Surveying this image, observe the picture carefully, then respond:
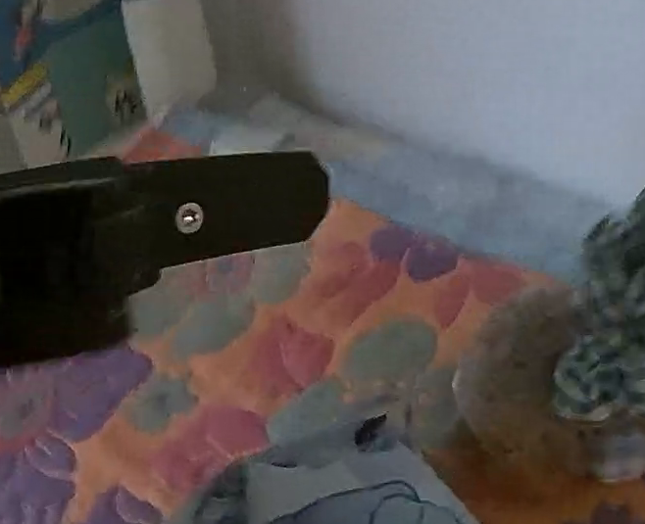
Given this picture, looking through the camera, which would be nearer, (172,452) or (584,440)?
(584,440)

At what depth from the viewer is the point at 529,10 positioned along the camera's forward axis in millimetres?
224

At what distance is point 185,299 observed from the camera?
0.814 feet

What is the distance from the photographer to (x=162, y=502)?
176 millimetres

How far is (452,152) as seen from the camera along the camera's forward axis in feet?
0.95

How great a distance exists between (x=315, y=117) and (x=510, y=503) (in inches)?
9.93

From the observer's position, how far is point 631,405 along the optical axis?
0.12m

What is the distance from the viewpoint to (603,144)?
0.23 meters

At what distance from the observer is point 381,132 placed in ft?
1.04

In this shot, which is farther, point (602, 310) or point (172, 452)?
point (172, 452)

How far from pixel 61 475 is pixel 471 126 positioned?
0.740ft

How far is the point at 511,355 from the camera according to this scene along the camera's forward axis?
0.504 feet

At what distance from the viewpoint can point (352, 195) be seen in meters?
0.28

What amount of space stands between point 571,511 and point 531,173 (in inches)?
6.47

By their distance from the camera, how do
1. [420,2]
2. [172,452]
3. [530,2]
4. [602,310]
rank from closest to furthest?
[602,310], [172,452], [530,2], [420,2]

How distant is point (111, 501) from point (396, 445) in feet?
0.34

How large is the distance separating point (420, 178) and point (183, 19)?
0.18m

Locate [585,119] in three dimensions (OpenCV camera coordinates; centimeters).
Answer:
(10.4, -6.4, 23.1)

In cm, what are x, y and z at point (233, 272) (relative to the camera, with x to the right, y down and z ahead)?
(-3.7, 0.3, 25.4)

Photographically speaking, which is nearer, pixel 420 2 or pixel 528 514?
pixel 528 514

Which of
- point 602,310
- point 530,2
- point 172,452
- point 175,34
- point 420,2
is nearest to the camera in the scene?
point 602,310

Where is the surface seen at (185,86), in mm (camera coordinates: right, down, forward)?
(-87, -111, 359)

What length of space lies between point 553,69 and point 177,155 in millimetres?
194
